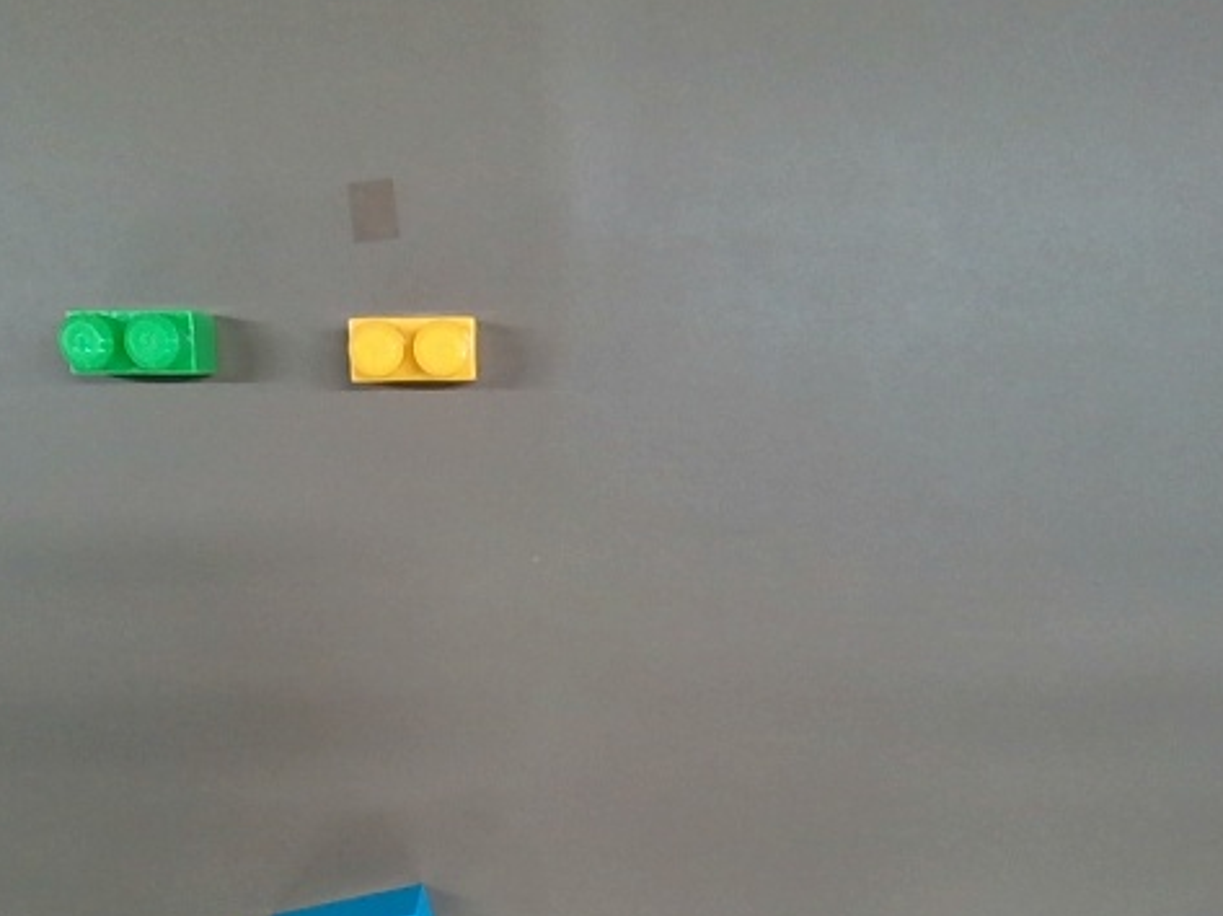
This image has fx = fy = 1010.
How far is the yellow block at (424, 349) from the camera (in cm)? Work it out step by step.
True size: about 6.0 cm
Endpoints: (350, 349), (474, 349)
Size in pixels = 474 - 350 = 124 px
Depth = focal length * true size / size in pixels = 1010 * 6.0 / 124 = 48.9 cm
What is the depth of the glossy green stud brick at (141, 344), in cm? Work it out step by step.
True size: about 7.3 cm
Endpoints: (60, 344), (215, 344)
Size in pixels = 215 - 60 = 155 px
Depth = focal length * true size / size in pixels = 1010 * 7.3 / 155 = 47.6 cm
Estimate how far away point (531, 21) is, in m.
0.500
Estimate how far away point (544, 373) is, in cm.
53.6
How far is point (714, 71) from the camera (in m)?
0.505
